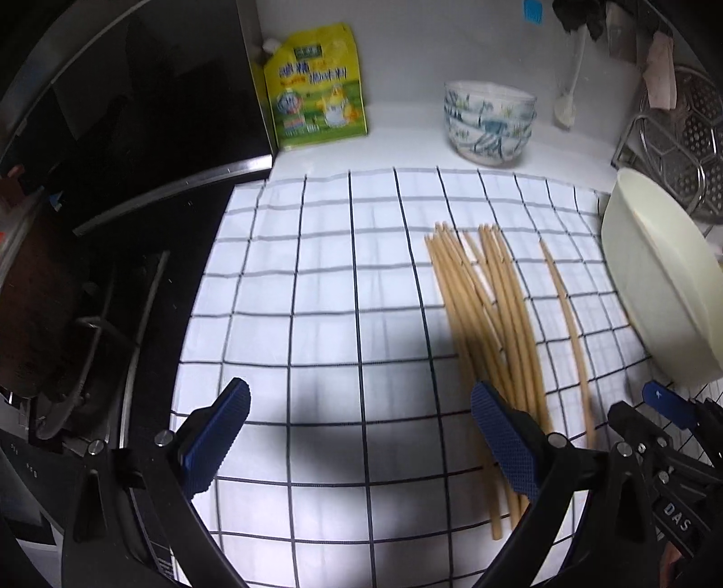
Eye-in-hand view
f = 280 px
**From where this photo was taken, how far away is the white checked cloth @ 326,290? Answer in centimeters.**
The depth is 21.0 cm.

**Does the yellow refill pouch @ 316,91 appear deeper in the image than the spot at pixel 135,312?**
Yes.

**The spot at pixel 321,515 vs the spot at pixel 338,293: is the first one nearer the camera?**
Yes.

